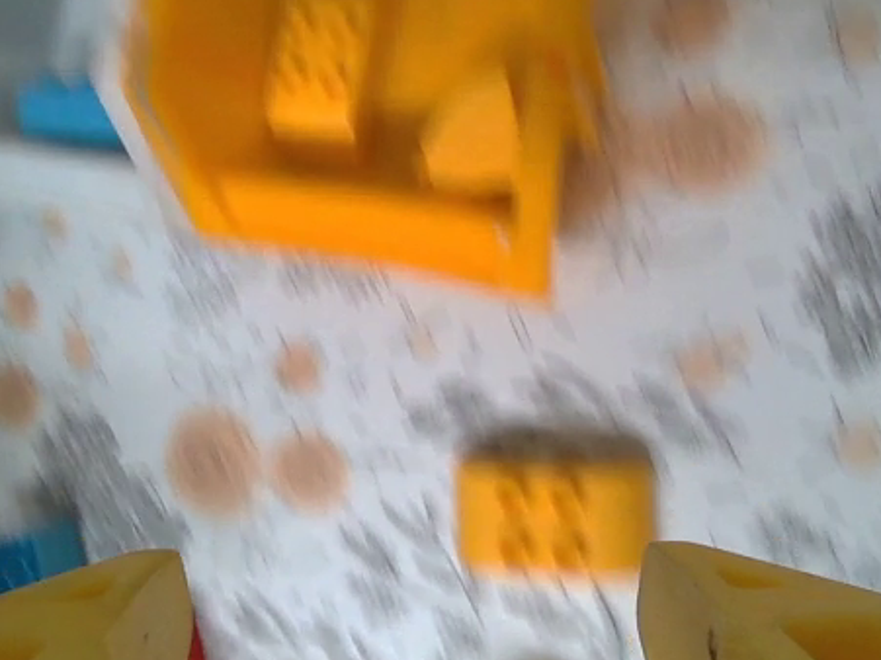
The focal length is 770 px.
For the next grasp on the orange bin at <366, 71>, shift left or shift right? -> left
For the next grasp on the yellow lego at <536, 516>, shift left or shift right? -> right
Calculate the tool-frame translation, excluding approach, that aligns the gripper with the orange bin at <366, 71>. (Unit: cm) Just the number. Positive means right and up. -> -1.2, 3.1
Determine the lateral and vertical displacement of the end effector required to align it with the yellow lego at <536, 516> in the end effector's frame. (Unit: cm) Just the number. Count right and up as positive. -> 3.9, -8.6
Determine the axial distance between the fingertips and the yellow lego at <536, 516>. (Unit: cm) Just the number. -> 10.8
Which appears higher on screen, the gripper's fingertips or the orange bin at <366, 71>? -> the orange bin at <366, 71>
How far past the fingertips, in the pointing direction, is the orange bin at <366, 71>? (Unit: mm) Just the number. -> 188
